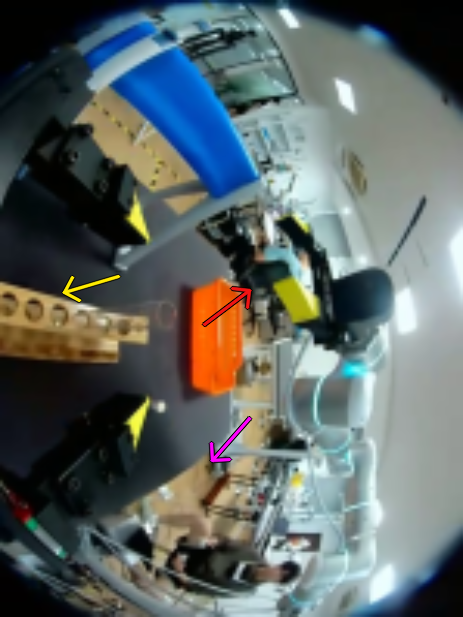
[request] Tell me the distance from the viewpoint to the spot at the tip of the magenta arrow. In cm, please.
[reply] about 194 cm
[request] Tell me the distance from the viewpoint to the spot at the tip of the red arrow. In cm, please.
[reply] about 195 cm
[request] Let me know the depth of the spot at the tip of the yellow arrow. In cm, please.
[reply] about 23 cm
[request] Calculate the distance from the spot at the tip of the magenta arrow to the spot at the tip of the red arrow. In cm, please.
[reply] about 193 cm
